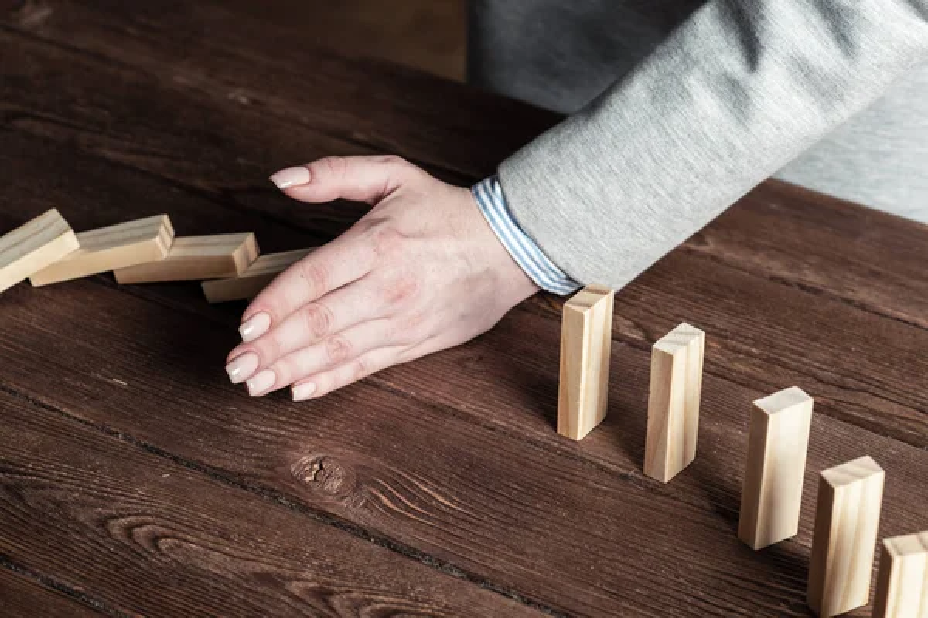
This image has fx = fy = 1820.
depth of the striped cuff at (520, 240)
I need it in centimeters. 95.1 cm.
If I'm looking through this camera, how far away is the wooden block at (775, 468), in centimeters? 80.2 cm.
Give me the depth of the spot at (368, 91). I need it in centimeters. 114.9 cm.
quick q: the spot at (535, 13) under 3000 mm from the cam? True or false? True.
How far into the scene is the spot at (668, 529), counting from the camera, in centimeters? 82.7 cm.
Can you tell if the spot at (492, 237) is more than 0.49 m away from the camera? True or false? True.
